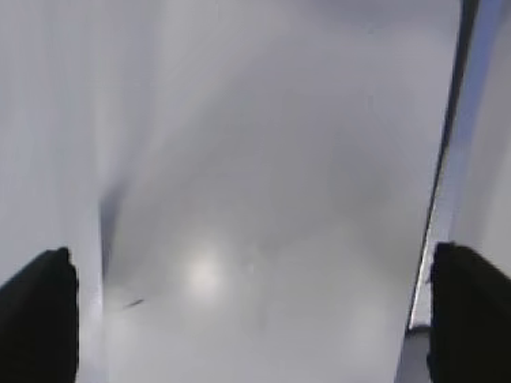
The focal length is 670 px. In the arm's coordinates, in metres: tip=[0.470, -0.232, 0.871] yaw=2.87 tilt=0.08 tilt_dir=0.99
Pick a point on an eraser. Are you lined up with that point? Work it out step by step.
Eraser: pixel (274, 190)
Spot straight below the gripper: (250, 262)
Error right in the image: about 0.005 m
Error up in the image: about 0.015 m
Image right, in the arm's axes = (cos(yaw), sin(yaw)) = (cos(2.87), sin(2.87)) = (-0.963, 0.268)
Image up, in the arm's axes = (-sin(yaw), cos(yaw)) = (-0.268, -0.963)
Move = error right * image right + error up * image up = 0.005 * (-0.963, 0.268) + 0.015 * (-0.268, -0.963) = (-0.009, -0.013) m
Goal = tip + move = (0.470, -0.232) + (-0.009, -0.013) = (0.461, -0.245) m
Length of the move = sqrt((-0.009)^2 + (-0.013)^2) = 0.016 m
Lined up (within 0.02 m)? 0.016 < 0.02, so yes
